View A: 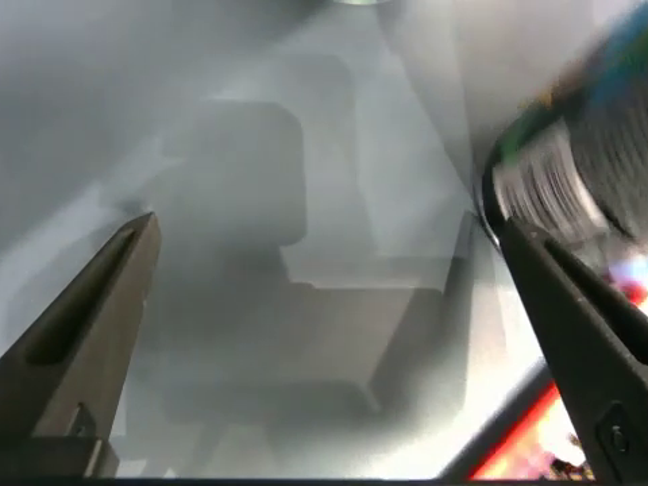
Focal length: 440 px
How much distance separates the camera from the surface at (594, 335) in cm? 8.8 centimetres
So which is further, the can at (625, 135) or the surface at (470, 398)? The surface at (470, 398)
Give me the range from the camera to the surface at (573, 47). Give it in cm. 16.2 centimetres
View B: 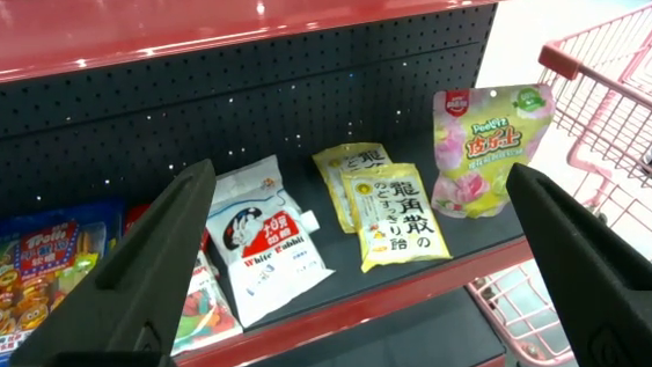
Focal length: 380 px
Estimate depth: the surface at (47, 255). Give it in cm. 52.8 centimetres
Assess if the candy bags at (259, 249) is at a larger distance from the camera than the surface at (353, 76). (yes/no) No
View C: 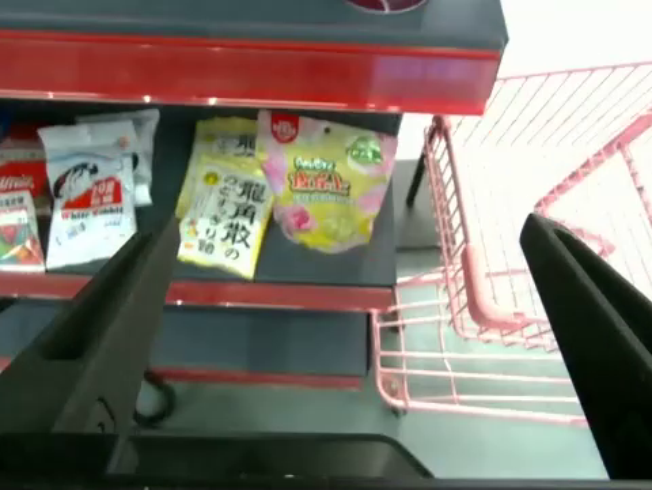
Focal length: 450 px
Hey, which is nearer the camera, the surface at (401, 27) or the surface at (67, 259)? The surface at (401, 27)
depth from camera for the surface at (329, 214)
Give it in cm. 59.4 centimetres
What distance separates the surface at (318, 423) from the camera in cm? 103.8 centimetres
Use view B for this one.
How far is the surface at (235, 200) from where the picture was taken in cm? 56.9 centimetres
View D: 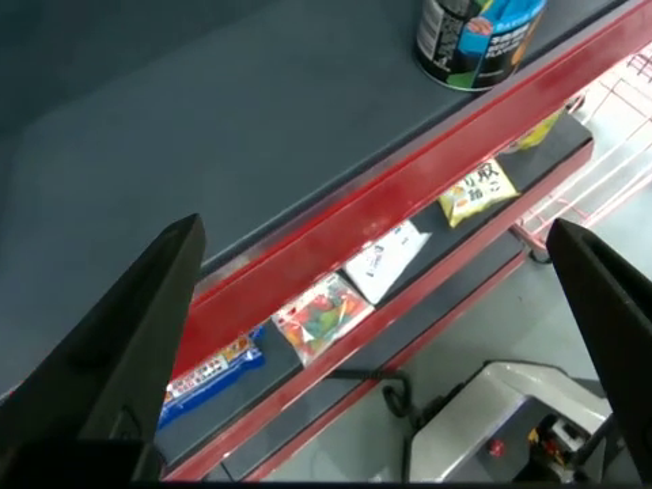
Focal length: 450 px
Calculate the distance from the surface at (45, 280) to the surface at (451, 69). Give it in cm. 24.2 centimetres
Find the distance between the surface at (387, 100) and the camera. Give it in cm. 26.0 centimetres
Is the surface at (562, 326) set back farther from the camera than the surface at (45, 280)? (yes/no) Yes
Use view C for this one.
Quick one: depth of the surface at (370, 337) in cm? 102.4 centimetres
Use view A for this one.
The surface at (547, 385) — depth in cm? 13.8 centimetres
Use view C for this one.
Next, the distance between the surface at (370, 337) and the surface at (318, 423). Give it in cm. 23.7 centimetres
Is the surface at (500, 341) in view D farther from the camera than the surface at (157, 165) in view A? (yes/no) Yes
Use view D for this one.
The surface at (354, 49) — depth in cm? 27.9 centimetres
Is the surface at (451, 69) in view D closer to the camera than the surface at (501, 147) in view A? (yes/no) No
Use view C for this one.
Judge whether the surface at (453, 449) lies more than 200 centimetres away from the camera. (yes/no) No
